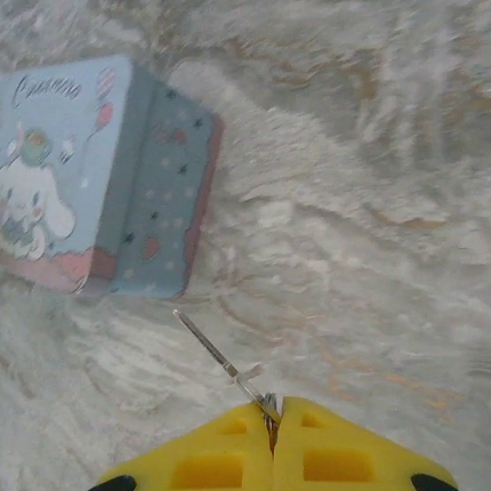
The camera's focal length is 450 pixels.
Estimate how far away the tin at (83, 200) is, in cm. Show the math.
Physical span ≈ 12.8 cm
Edges: (63, 290), (117, 54)
Span in the image = sqrt((117 - 63)^2 + (290 - 54)^2) = 242 px
Distance from the camera = focal length * physical span / span in the image = 450 * 12.8 / 242 = 23.8 cm
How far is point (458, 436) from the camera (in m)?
0.186
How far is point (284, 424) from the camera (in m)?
0.079
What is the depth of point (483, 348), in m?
0.185
